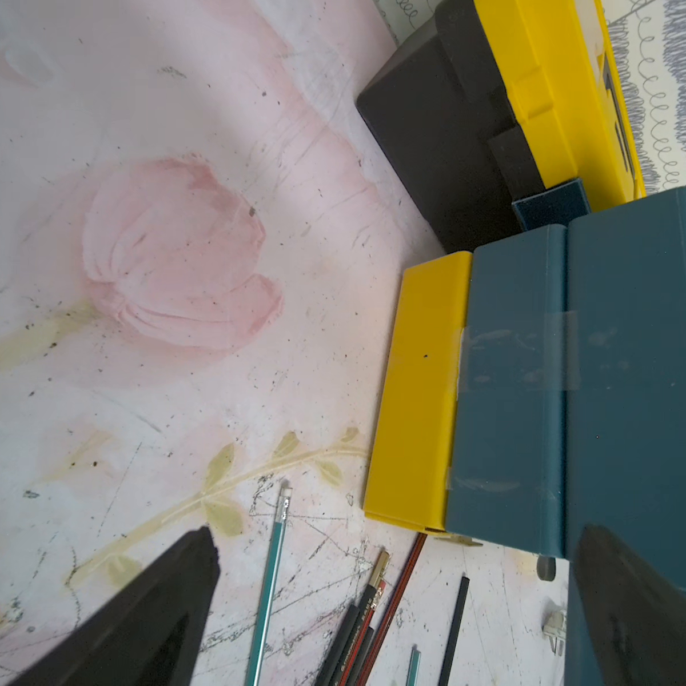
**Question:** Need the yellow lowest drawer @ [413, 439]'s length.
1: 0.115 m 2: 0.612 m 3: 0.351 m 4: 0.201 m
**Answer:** 4

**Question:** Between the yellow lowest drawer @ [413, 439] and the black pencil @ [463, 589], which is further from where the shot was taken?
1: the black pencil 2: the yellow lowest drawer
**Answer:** 1

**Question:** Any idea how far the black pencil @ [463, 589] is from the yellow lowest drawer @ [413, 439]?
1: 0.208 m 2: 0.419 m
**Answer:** 1

